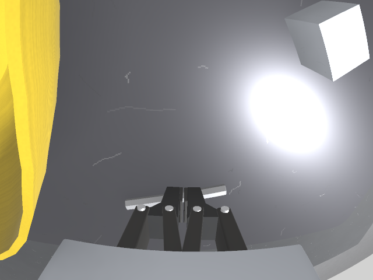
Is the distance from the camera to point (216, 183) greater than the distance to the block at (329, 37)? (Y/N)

Y.

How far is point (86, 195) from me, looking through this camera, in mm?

Approx. 149 mm.

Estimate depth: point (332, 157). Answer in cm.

Approx. 16.1 cm.

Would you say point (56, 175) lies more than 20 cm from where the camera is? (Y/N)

N.

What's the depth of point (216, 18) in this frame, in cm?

Approx. 9.7 cm.

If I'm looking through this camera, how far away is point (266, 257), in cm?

Approx. 5.9 cm.

